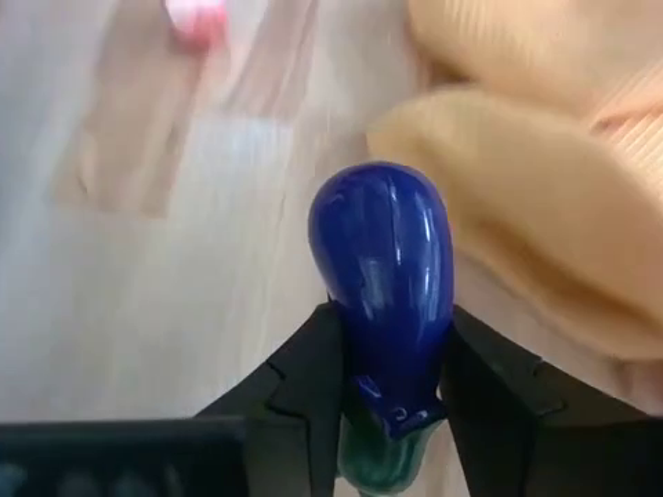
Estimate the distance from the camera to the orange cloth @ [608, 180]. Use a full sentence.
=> The depth at the orange cloth @ [608, 180] is 123 millimetres.
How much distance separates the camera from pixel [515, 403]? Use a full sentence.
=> In camera coordinates, pixel [515, 403] has a depth of 63 millimetres.
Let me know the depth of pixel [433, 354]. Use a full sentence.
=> The estimated depth of pixel [433, 354] from the camera is 92 millimetres.
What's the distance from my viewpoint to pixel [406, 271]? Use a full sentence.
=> The camera's distance to pixel [406, 271] comes out to 92 millimetres.
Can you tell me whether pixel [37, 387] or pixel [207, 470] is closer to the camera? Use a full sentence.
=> Comparing pixel [37, 387] and pixel [207, 470], the smaller distance from the camera belongs to pixel [207, 470].
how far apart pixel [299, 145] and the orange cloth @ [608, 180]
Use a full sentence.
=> Taking depth into account, pixel [299, 145] and the orange cloth @ [608, 180] are 111 millimetres apart.
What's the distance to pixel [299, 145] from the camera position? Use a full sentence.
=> Pixel [299, 145] lies at roughly 182 millimetres from the camera.
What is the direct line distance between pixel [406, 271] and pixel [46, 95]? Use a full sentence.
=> The vector from pixel [406, 271] to pixel [46, 95] has a length of 169 millimetres.
